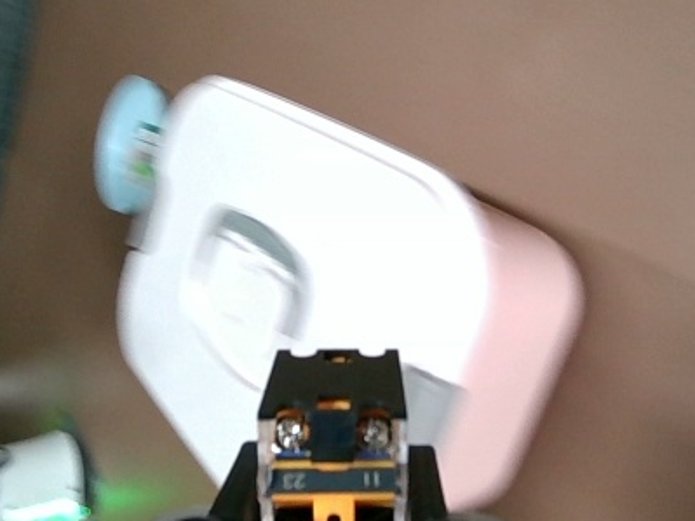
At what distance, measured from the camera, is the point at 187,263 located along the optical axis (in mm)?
485

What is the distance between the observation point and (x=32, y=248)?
1.256 m

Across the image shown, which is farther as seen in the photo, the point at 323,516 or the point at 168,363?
the point at 168,363

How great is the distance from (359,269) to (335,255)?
21 mm

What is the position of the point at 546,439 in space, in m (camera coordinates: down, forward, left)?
(0.116, 0.431, -0.128)

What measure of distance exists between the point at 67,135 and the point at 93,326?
1.208 ft

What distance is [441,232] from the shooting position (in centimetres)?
31.3

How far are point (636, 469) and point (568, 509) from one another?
2.14 inches

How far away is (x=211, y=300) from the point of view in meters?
0.457

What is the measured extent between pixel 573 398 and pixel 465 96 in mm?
235

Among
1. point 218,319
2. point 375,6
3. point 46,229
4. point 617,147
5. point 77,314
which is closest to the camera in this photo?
point 617,147

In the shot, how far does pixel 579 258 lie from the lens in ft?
1.387

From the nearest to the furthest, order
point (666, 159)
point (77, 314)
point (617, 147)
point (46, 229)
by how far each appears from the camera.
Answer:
point (666, 159) → point (617, 147) → point (77, 314) → point (46, 229)

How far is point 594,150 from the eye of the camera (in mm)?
420

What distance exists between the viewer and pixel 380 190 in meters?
0.345

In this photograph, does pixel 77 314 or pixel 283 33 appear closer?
pixel 283 33

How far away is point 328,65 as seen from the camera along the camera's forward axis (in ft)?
2.095

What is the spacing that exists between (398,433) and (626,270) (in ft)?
1.009

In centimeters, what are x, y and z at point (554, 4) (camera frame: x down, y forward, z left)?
(-17.7, 45.2, -14.3)

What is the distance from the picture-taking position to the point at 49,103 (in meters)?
1.265

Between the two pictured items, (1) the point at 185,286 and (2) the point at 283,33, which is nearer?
(1) the point at 185,286

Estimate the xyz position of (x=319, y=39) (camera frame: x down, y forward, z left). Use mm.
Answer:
(-215, 652, 27)

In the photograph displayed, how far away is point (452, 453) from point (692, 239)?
0.181 m
